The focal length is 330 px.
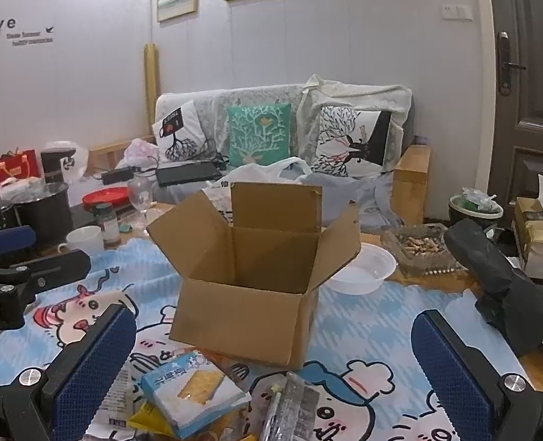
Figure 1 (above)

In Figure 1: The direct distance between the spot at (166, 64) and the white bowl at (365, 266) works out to 237.0cm.
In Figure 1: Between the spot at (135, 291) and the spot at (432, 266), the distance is 51.6cm.
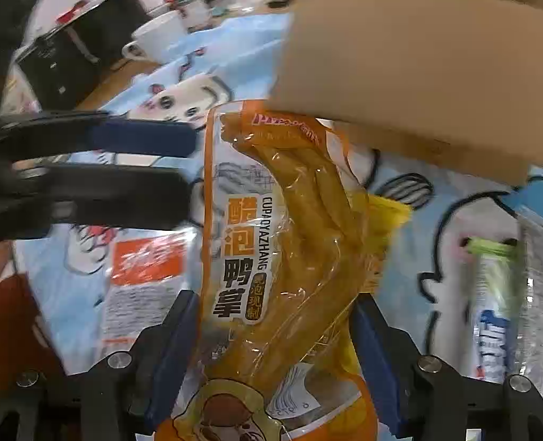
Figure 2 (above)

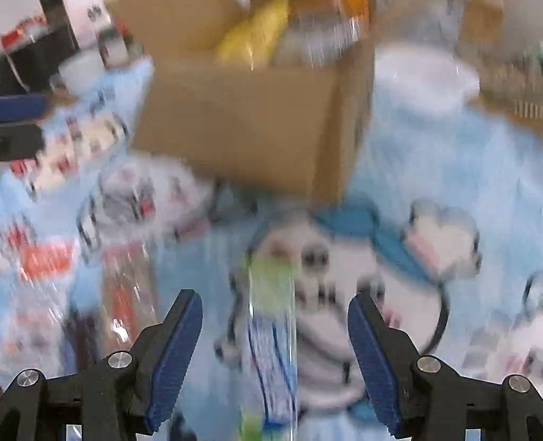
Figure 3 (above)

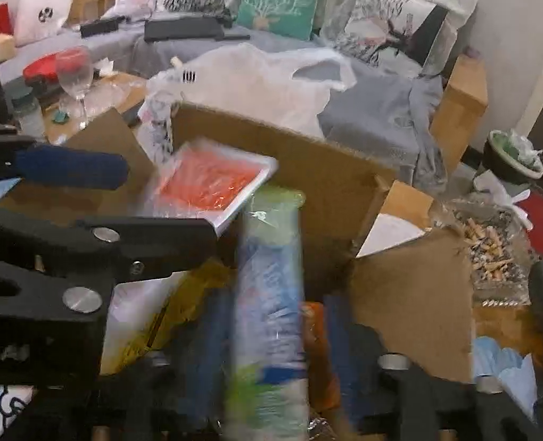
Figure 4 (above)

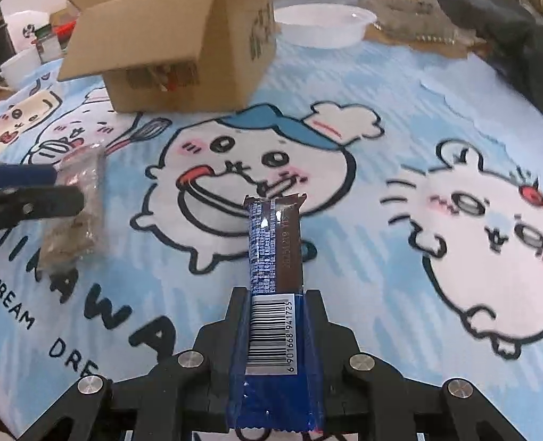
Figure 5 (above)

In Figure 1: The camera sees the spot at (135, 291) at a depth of 50.4cm.
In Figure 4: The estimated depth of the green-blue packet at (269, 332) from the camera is 11.2cm.
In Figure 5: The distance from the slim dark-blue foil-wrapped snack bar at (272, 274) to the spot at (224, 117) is 17.8cm.
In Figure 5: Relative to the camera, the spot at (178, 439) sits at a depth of 5.3cm.
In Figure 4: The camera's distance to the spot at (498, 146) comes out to 101.9cm.
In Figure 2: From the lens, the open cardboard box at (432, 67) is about 9.4cm away.
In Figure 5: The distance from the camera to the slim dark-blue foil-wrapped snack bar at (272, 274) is 12.5cm.
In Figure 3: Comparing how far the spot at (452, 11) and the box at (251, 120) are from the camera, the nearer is the box at (251, 120).
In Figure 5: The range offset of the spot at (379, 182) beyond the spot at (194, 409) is 13.1cm.
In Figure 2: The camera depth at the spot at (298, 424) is 9.9cm.
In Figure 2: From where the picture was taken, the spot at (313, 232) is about 11.2cm away.
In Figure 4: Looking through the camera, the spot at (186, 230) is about 10.8cm away.
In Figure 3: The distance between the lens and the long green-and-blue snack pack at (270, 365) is 16.2cm.
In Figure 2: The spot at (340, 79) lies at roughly 11.4cm from the camera.
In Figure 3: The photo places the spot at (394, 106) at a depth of 34.1cm.
